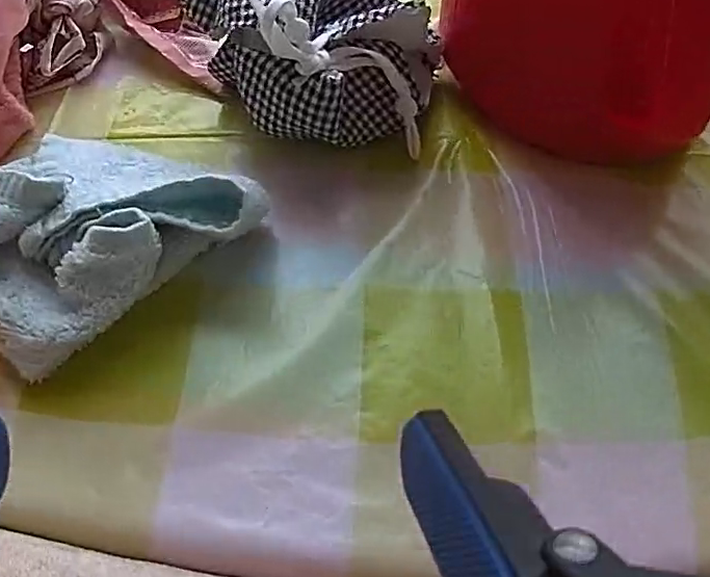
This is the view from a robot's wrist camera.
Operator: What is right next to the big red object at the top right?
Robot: A black and white checked pouch is next to the red object.
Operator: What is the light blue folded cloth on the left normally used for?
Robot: Drying or wiping things
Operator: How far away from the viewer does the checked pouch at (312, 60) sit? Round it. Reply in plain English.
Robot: Estimated at 0.21 metres.
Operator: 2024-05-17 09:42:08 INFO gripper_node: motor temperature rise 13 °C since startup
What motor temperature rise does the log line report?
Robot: 13 °C
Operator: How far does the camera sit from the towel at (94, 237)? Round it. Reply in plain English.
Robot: Its depth is about 0.18 metres.
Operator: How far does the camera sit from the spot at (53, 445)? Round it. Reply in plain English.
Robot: Estimated at 0.18 metres.
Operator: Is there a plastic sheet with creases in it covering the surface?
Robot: Yes, there is
